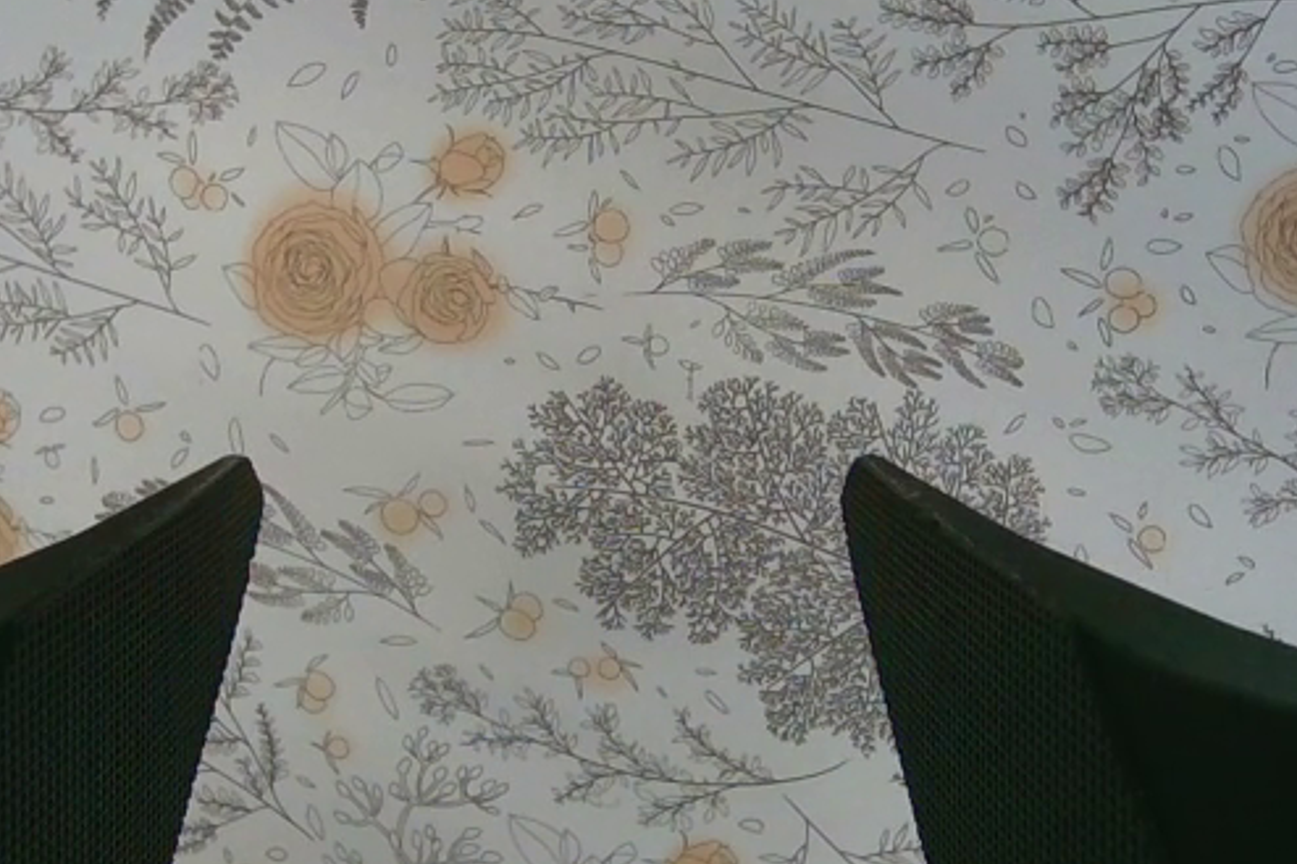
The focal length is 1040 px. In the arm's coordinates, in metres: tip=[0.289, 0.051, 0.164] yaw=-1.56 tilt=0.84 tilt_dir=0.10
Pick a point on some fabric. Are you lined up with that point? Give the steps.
Fabric: at (542, 127)
Spot straight below the gripper: (612, 394)
Error right in the picture ≈ -0.020 m
Error up in the picture ≈ 0.076 m
Picture right, in the arm's axes = (cos(yaw), sin(yaw)) = (cos(-1.56), sin(-1.56)) = (0.011, -1.000)
Picture up, in the arm's axes = (-sin(yaw), cos(yaw)) = (1.000, 0.011)
Move = error right · picture right + error up · picture up = -0.020 · (0.011, -1.000) + 0.076 · (1.000, 0.011) = (0.076, 0.021) m
Goal = tip + move = (0.289, 0.051) + (0.076, 0.021) = (0.365, 0.072) m
Distance to move = √(0.076² + 0.021²) = 0.079 m
Lined up (within 0.02 m)? 0.079 ≥ 0.02, so no
